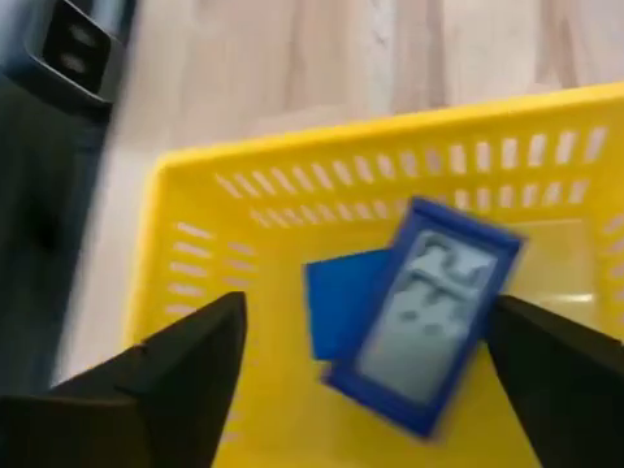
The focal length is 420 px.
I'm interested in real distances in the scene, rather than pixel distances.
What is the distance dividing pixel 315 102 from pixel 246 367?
123mm

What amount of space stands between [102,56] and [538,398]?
0.26 m

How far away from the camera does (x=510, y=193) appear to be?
0.14 m

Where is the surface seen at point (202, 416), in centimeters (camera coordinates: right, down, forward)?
(-2.0, 3.4, 7.8)

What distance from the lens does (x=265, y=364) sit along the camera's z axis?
0.563ft

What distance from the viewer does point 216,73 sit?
22.9cm

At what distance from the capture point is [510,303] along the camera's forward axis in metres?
0.10

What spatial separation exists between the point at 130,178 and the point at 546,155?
0.20 meters

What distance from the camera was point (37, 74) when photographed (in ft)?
0.70

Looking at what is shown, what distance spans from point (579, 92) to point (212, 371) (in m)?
0.11

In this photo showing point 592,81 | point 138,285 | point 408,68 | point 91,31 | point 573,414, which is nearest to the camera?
point 573,414

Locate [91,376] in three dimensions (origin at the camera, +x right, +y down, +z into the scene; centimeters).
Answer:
(-3.3, 2.2, 6.4)

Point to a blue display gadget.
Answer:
(425, 330)

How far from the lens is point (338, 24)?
20.6cm

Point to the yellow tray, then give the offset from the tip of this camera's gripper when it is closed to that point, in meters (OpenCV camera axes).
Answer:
[297,170], offset (-0.018, -0.040, 0.031)

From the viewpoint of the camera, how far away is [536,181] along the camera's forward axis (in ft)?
0.43

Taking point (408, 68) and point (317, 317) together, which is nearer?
point (317, 317)

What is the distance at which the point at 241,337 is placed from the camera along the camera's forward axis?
0.326 ft

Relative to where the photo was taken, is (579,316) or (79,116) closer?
(579,316)
